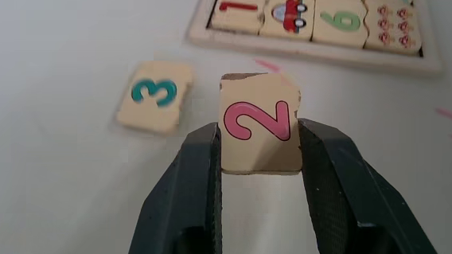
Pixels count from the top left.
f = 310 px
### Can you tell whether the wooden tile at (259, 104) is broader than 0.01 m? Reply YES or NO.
YES.

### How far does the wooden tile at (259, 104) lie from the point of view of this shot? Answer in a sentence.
Its depth is about 0.101 m.

